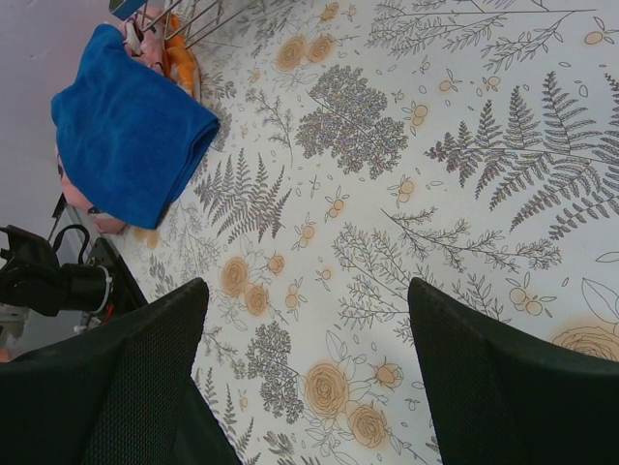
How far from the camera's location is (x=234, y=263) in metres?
0.383

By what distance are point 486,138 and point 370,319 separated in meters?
0.148

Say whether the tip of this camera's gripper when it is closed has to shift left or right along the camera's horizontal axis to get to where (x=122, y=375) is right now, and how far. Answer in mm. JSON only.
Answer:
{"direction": "left", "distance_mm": 40}

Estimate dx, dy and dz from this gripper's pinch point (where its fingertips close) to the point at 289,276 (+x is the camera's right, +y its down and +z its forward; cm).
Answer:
(-1.6, 1.6, 18.5)

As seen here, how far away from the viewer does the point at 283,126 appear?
379 millimetres

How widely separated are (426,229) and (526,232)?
63mm

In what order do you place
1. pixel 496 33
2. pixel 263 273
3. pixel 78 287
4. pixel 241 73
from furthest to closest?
pixel 78 287 → pixel 241 73 → pixel 263 273 → pixel 496 33

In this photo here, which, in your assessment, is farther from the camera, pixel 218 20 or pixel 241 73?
pixel 218 20

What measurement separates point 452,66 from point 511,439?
0.271 m

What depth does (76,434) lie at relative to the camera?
0.068 metres

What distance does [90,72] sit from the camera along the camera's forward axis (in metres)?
0.493

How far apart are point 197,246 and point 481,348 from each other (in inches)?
15.03

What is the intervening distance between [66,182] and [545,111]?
58.3 cm

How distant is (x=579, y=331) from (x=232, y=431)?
28.3cm

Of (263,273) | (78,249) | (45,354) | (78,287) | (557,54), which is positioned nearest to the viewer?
(45,354)

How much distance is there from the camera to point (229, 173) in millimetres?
418

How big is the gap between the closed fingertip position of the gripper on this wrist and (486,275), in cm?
14.0

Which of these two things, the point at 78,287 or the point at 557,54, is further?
the point at 78,287

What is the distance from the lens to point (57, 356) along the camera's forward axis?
74 millimetres

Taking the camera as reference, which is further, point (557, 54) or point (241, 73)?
point (241, 73)

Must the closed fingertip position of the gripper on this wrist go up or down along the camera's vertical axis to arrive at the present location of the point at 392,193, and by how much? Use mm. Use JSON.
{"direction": "up", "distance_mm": 52}

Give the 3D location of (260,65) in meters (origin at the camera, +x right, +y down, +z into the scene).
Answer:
(-0.055, -0.192, 0.424)

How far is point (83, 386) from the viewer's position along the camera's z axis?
69mm

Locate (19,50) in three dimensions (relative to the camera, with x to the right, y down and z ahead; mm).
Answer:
(-448, -287, 581)

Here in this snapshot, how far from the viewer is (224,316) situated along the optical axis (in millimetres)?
377

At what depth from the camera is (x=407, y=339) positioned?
0.258m

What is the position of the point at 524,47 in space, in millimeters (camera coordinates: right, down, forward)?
(142, -124, 247)
